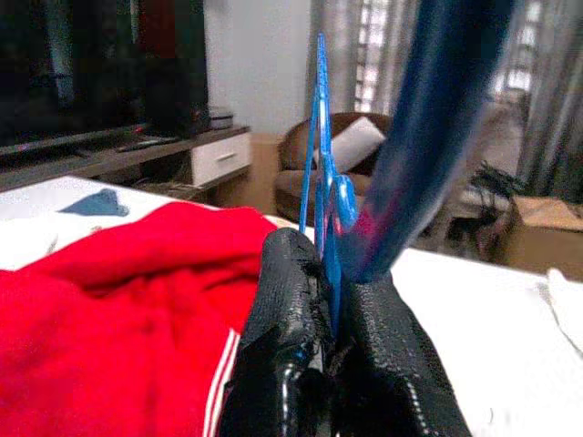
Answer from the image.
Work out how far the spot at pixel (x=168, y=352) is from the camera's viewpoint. Measured from the camera, the spot at pixel (x=168, y=352) is 0.224 m away.
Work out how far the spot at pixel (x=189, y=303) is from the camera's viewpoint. Measured from the camera, the spot at pixel (x=189, y=303) is 0.264 m away.
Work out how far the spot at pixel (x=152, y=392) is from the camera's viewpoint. Measured from the camera, the spot at pixel (x=152, y=392) is 0.201 m away.
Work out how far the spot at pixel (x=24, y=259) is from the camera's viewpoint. Measured from the camera, the spot at pixel (x=24, y=259) is 0.339 m away.
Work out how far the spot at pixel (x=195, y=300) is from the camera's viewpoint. Measured from the camera, the spot at pixel (x=195, y=300) is 0.268 m away.
